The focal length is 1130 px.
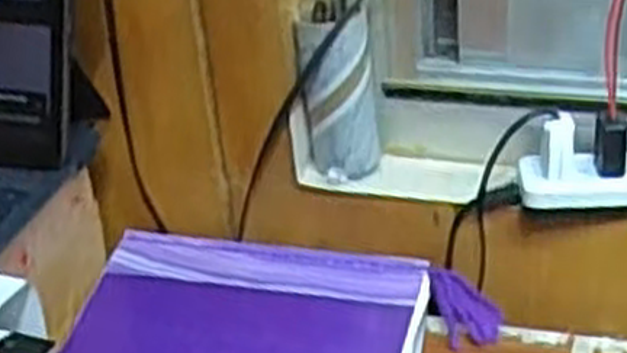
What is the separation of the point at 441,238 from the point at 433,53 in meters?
0.130

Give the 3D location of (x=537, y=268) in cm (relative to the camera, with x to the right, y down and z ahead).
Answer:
(13.4, 5.4, 66.7)

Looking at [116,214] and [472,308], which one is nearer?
[472,308]

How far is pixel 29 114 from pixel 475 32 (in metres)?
0.272

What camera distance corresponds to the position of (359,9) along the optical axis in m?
0.654

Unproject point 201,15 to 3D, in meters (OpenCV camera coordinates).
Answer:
(-0.065, -0.093, 0.661)

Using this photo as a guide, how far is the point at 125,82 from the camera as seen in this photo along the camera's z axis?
69.3cm

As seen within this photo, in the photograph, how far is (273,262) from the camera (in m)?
0.706

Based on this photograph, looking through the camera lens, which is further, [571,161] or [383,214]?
[383,214]

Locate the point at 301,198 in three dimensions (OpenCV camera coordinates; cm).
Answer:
(-0.8, 1.4, 70.4)

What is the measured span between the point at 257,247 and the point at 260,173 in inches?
2.13

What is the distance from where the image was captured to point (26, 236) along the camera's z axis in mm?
633

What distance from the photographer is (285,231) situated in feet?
2.366

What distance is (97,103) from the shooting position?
70.3cm

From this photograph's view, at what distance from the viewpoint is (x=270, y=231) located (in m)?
0.723

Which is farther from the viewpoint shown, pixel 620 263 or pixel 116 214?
pixel 116 214

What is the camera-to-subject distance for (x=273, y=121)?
67.2 cm

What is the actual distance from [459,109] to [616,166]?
0.396 feet

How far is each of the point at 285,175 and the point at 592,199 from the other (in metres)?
0.186

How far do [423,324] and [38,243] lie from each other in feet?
0.749

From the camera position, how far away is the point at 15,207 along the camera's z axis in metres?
0.622
